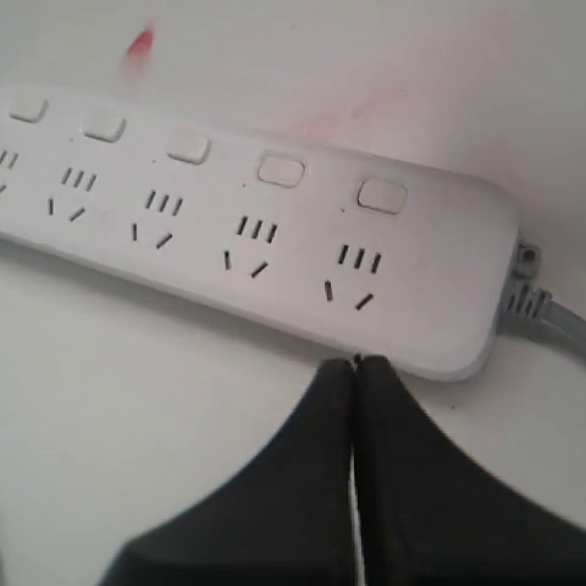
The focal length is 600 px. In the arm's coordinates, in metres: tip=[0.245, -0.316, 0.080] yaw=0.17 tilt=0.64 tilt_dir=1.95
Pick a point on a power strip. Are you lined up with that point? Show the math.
Power strip: pixel (349, 250)
Where the gripper would land if it went straight down: (398, 426)
Gap right in the picture ≈ -0.013 m
Gap up in the picture ≈ 0.059 m
Picture right, in the arm's axes = (cos(yaw), sin(yaw)) = (cos(0.17), sin(0.17)) = (0.986, 0.169)
Picture up, in the arm's axes = (-sin(yaw), cos(yaw)) = (-0.169, 0.986)
Move = gap right × picture right + gap up × picture up = -0.013 × (0.986, 0.169) + 0.059 × (-0.169, 0.986) = (-0.023, 0.056) m
Goal = tip + move = (0.245, -0.316) + (-0.023, 0.056) = (0.222, -0.260) m
Length of the move = √((-0.023)² + 0.056²) = 0.061 m
Lined up (within 0.02 m)? 0.061 ≥ 0.02, so no
